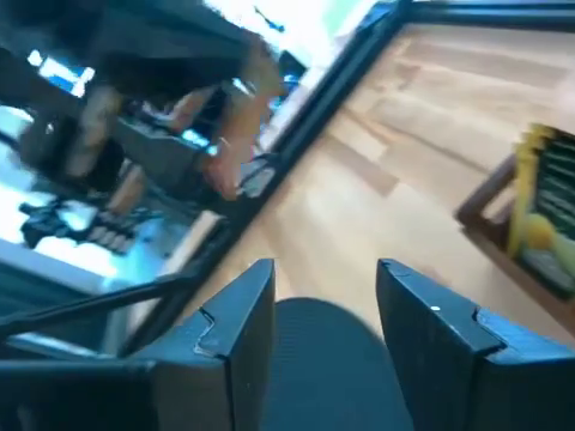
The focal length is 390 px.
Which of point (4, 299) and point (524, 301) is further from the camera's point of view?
point (4, 299)

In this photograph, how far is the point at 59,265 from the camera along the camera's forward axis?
333.6 centimetres

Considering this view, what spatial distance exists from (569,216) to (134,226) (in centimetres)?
182.6

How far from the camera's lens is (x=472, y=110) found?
0.369m

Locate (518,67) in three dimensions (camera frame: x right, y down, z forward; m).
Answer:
(0.213, -0.137, 0.350)

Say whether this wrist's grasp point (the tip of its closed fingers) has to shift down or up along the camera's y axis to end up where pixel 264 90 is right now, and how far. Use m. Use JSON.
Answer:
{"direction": "up", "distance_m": 0.084}

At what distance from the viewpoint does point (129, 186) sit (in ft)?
5.376

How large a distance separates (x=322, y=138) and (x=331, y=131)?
1.6 cm

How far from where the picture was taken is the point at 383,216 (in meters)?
0.394

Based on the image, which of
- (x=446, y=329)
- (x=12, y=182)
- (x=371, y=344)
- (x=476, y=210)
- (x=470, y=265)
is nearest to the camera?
(x=446, y=329)

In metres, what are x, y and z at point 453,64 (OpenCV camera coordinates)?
(0.183, -0.167, 0.421)

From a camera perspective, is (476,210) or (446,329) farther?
(476,210)

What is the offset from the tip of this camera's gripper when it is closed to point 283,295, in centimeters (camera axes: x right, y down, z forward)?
(-1.8, 7.6, 35.1)

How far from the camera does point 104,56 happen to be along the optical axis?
0.195 meters

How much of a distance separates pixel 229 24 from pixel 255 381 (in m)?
0.175

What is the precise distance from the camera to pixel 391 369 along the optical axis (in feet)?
1.005

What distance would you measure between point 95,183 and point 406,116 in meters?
0.345

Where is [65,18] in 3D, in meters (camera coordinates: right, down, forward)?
(-0.113, -0.100, 0.198)

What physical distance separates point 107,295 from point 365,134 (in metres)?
0.450

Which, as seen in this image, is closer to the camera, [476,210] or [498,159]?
[476,210]

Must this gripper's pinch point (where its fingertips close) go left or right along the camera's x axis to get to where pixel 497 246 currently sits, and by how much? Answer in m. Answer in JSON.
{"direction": "right", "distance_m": 0.126}

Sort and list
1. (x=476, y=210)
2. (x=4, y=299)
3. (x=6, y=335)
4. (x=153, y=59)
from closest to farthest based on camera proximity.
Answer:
(x=153, y=59) → (x=476, y=210) → (x=6, y=335) → (x=4, y=299)

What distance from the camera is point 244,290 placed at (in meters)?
0.083

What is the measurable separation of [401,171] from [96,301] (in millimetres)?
478

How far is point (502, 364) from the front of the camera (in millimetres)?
55

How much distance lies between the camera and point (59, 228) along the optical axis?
1651 millimetres

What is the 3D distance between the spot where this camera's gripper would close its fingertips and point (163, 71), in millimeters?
154
